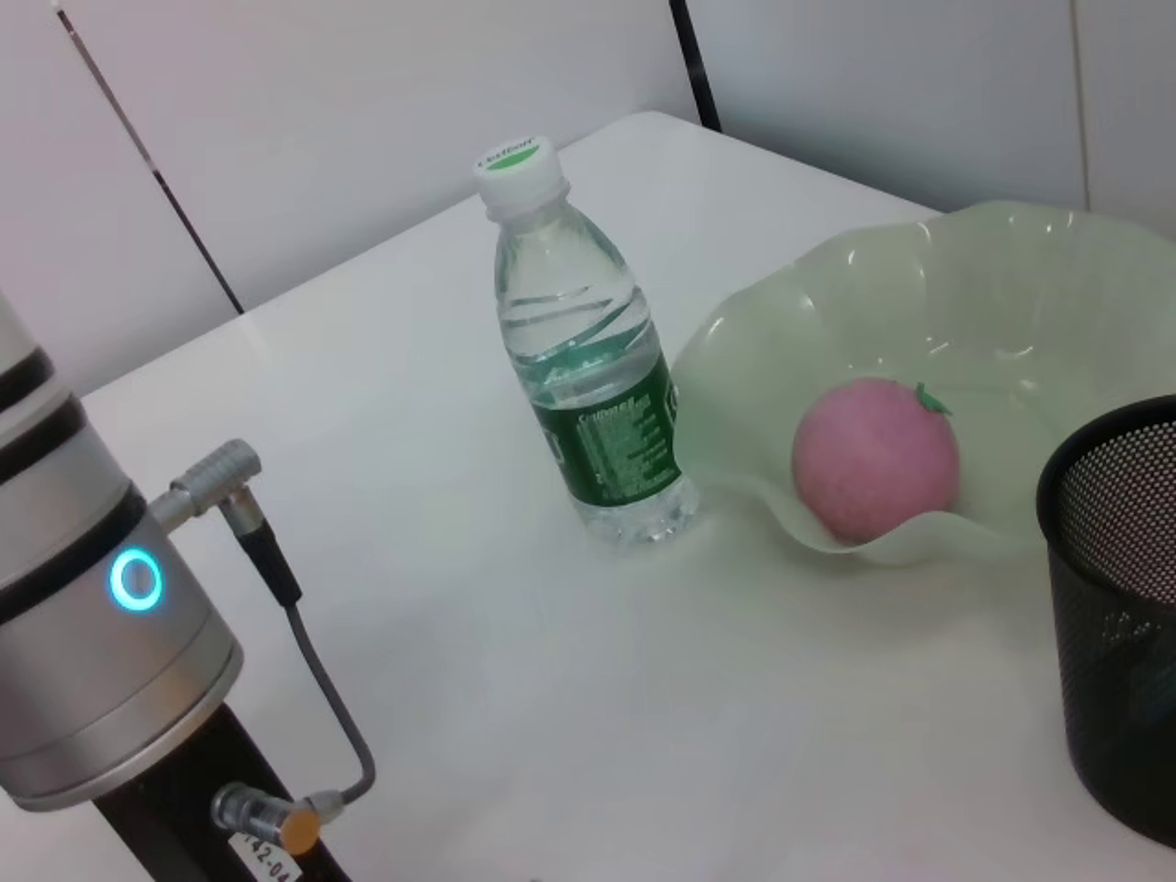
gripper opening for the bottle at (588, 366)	5.8 cm
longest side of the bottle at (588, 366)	17.9 cm
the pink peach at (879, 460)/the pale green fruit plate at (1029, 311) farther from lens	the pale green fruit plate
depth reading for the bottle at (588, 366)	43.2 cm
